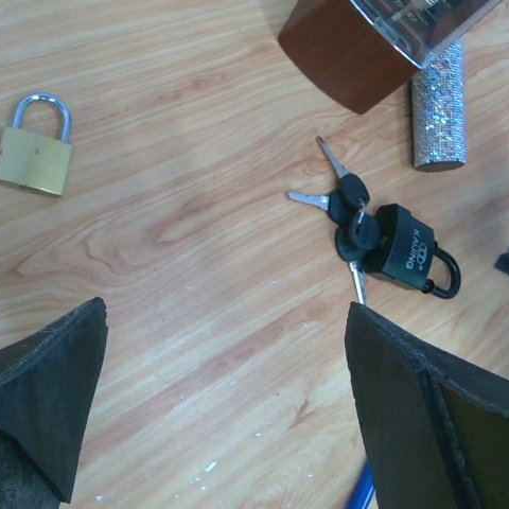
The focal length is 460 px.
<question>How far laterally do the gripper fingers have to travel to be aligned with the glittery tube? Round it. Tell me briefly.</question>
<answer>Best guess: 17 centimetres right.</answer>
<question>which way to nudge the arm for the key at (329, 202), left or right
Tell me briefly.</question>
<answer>The key at (329, 202)? right.</answer>
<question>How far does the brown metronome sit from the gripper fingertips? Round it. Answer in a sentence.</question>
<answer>Distance is 25 centimetres.</answer>
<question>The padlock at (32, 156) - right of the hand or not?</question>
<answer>No</answer>
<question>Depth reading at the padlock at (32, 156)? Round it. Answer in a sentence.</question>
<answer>The depth is 25 centimetres.</answer>
